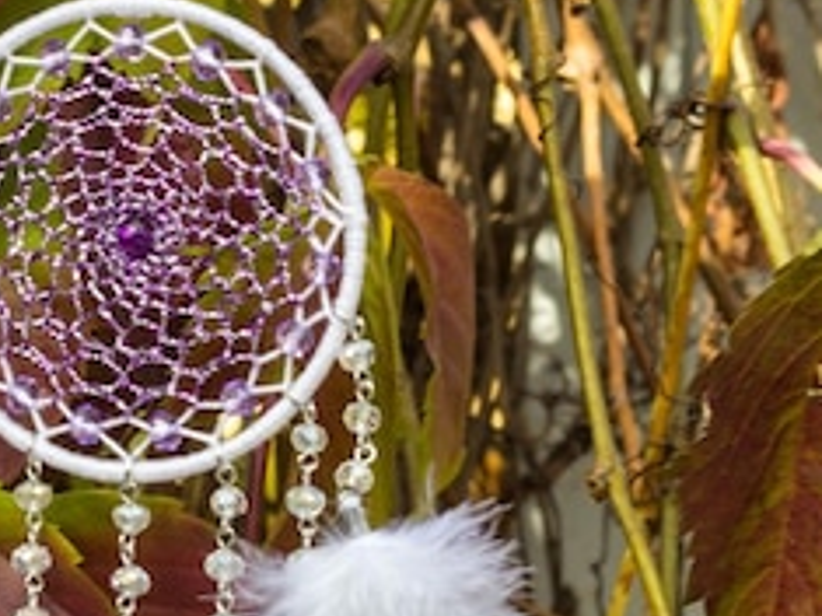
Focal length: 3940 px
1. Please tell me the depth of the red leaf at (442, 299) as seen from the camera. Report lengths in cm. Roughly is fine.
82 cm
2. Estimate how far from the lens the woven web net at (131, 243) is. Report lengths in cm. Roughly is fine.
79 cm
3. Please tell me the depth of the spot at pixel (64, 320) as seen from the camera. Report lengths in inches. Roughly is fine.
32 in
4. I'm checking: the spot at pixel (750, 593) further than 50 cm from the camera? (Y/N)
Y
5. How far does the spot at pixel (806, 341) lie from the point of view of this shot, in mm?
811 mm
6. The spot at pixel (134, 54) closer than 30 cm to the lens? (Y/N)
N
